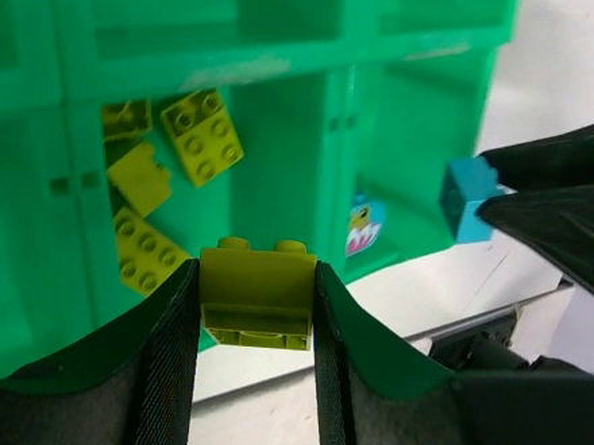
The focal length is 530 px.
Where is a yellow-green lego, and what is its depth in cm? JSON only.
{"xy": [255, 293], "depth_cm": 14.2}
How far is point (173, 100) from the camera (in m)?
0.250
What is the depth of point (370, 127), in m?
0.369
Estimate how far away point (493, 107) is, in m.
0.467
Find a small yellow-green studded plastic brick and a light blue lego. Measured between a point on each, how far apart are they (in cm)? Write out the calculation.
Small yellow-green studded plastic brick: at (135, 174), depth ≈ 23.3 cm
Light blue lego: at (471, 182), depth ≈ 25.8 cm
Difference across the image ≈ 15.8 cm
Depth difference = 25.8 - 23.3 = 2.5 cm
Total distance = √(difference across the image² + depth difference²) = √(15.8² + 2.5²) = 16.0 cm
